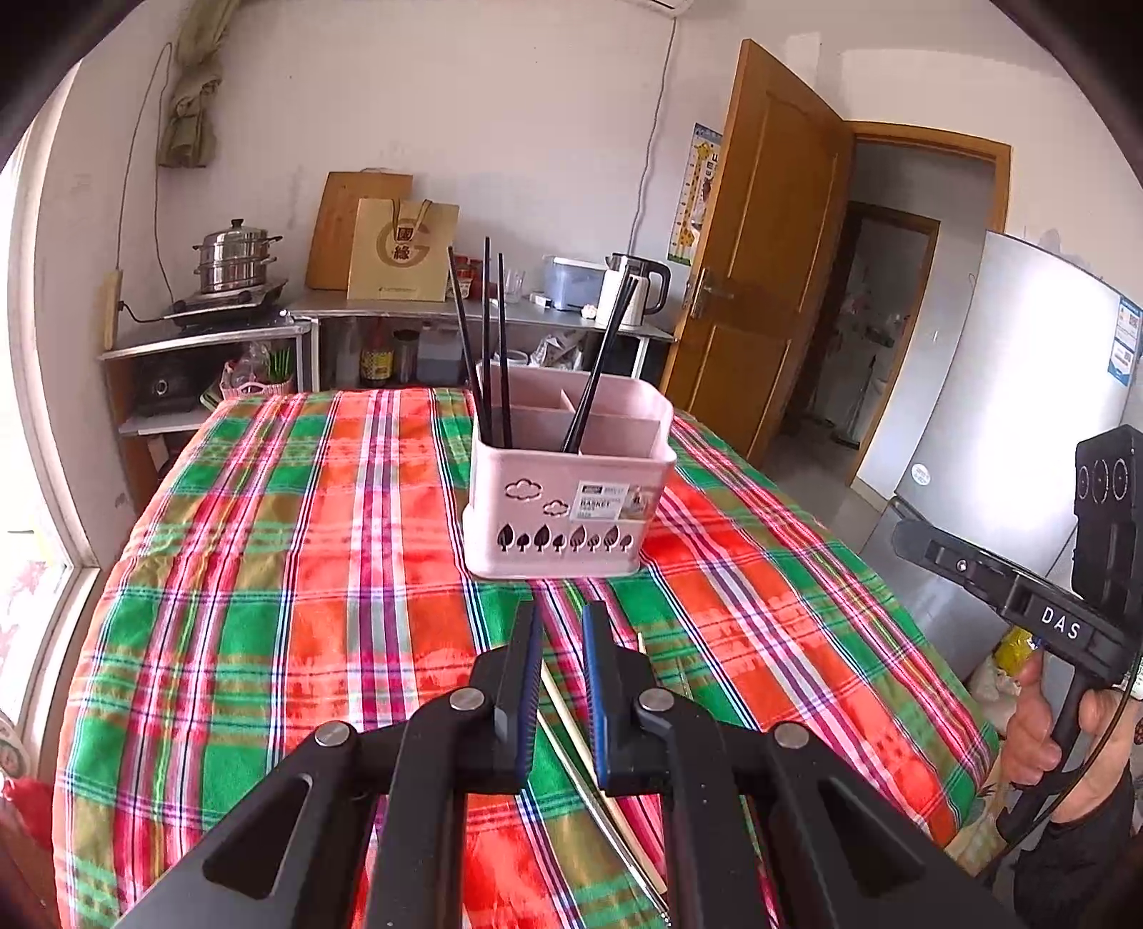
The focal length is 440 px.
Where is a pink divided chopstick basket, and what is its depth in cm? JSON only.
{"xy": [545, 511], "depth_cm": 31.4}
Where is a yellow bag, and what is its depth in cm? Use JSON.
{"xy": [402, 240], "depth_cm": 106.1}
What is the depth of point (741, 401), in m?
1.714
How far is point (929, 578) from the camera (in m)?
0.793
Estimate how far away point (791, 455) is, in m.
2.776
